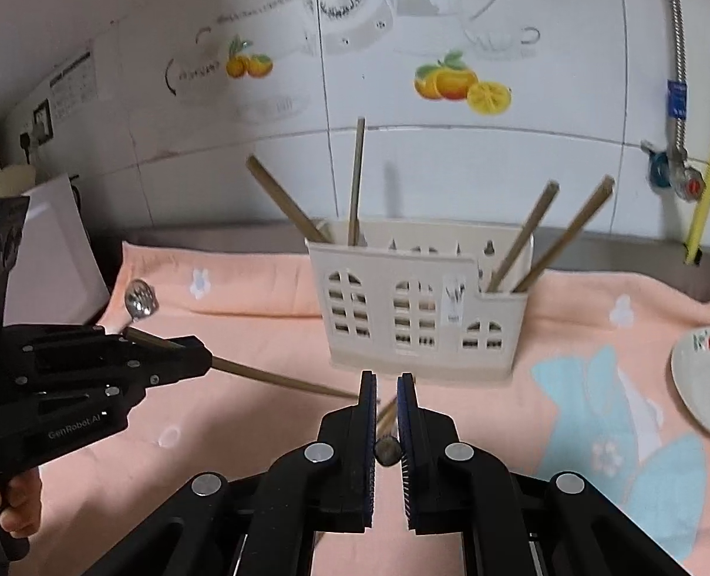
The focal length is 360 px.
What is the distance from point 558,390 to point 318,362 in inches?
10.02

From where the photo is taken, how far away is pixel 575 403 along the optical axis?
0.950ft

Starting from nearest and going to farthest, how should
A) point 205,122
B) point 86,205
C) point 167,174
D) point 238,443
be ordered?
1. point 238,443
2. point 205,122
3. point 167,174
4. point 86,205

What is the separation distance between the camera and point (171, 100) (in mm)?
403

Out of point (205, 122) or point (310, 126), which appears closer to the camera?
point (310, 126)

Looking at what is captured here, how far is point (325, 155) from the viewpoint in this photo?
0.40 metres

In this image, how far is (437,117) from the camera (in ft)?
1.12

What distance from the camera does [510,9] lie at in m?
0.26

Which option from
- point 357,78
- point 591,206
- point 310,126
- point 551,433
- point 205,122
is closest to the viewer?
point 591,206

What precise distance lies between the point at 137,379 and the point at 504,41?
0.40m

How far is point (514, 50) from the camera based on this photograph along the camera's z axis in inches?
10.92

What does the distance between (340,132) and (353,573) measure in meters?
0.41

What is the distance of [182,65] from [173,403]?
0.42m

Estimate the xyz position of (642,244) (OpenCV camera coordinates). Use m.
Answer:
(0.325, -0.051, 0.315)

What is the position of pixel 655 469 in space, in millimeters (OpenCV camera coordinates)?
(257, 159, 201)

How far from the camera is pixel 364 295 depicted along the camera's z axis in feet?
1.03

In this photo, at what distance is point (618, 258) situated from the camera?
12.99 inches

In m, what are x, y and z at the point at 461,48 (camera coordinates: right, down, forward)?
(0.102, -0.241, 0.294)

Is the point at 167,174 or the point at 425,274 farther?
the point at 167,174

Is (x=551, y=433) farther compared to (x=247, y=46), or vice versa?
(x=247, y=46)

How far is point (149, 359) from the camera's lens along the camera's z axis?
0.16 meters

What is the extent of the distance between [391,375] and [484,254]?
0.492ft

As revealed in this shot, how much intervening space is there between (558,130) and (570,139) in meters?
0.02
